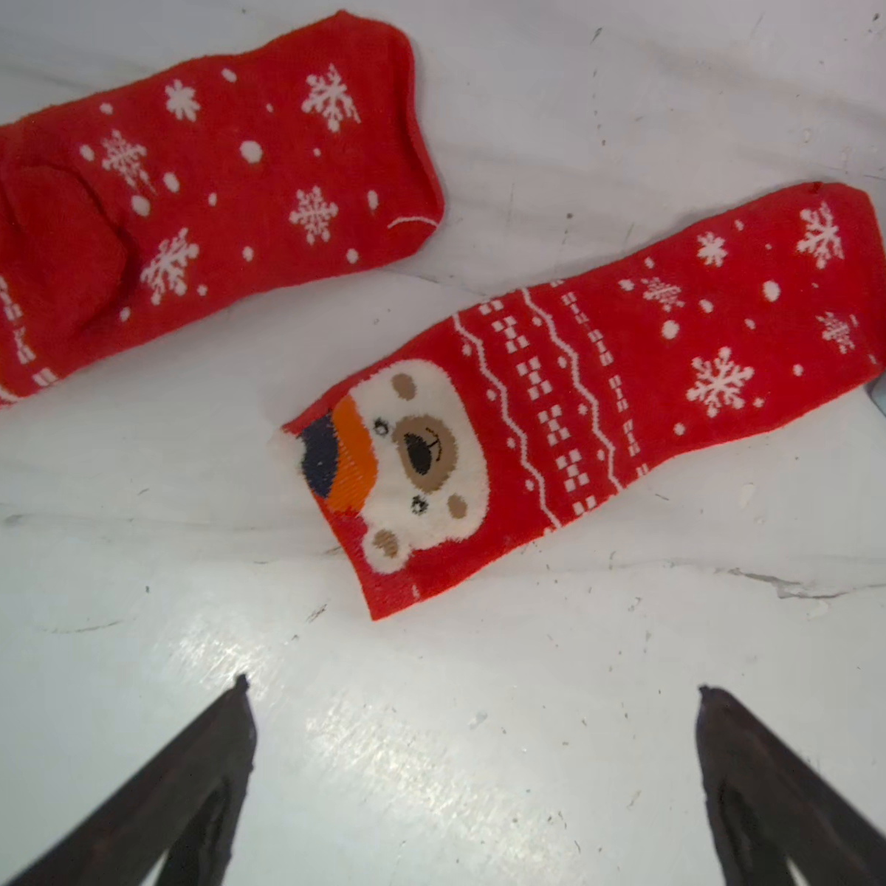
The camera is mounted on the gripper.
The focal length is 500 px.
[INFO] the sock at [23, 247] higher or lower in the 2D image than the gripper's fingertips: higher
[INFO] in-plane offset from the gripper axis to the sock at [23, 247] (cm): left 13.9, then up 6.8
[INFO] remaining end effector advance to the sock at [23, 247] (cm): 9.6
